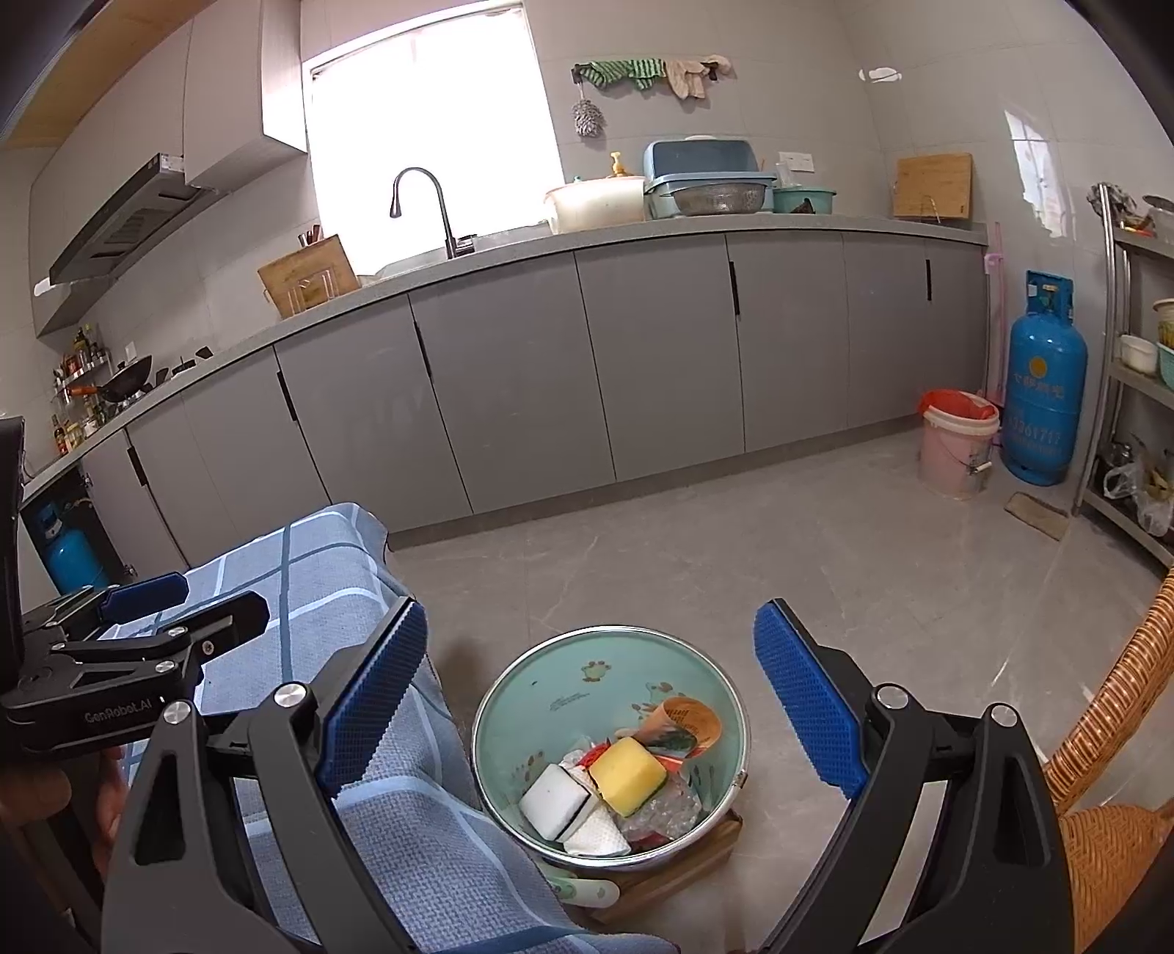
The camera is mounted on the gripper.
Camera depth of the bin at (x=512, y=690) relative to the cabinets at (x=587, y=367): closer.
In this shot, the vertical image direction of the cabinets at (x=587, y=367) with respect to the bin at (x=512, y=690) is up.
